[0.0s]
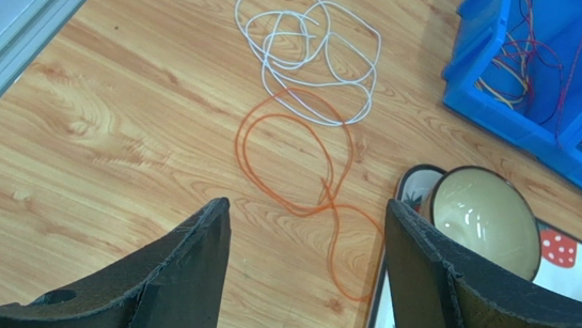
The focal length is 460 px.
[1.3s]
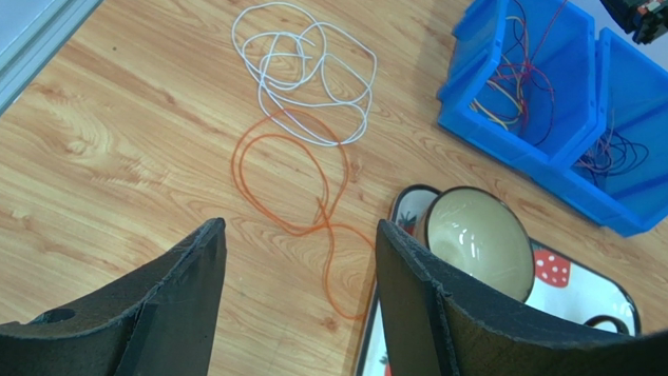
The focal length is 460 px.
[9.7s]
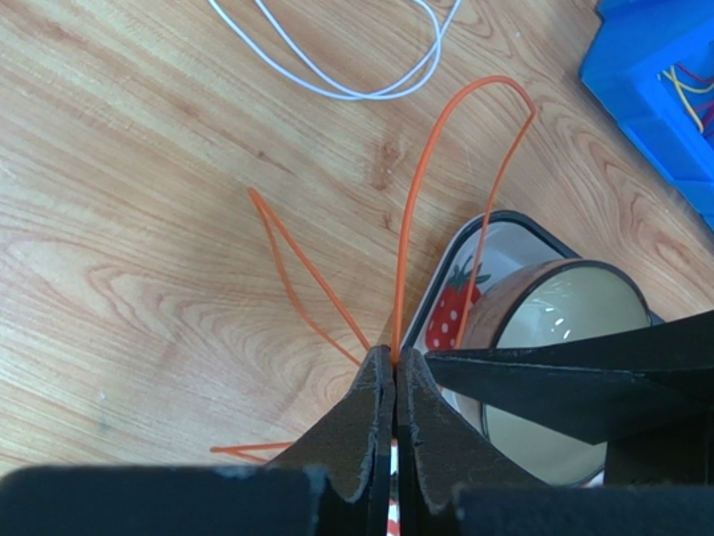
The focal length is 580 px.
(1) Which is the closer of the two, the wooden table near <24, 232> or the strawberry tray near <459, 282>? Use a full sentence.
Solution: Of the wooden table near <24, 232> and the strawberry tray near <459, 282>, nearest the camera position is the wooden table.
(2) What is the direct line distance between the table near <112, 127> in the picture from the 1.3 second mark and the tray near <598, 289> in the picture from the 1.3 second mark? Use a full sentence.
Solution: distance from the table near <112, 127> in the picture from the 1.3 second mark to the tray near <598, 289> in the picture from the 1.3 second mark is roughly 593 millimeters
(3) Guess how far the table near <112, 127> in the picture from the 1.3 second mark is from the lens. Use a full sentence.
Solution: From the lens, the table near <112, 127> in the picture from the 1.3 second mark is about 412 millimeters away.
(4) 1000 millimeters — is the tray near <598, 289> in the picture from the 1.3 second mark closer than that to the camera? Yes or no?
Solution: yes
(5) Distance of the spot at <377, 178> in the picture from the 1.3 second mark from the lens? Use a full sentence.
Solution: The distance from the camera to the spot at <377, 178> in the picture from the 1.3 second mark comes out to 521 millimeters.
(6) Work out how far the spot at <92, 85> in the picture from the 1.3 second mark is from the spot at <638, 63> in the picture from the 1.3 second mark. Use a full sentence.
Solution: In the real scene, the spot at <92, 85> in the picture from the 1.3 second mark and the spot at <638, 63> in the picture from the 1.3 second mark are separated by 713 millimeters, point to point.
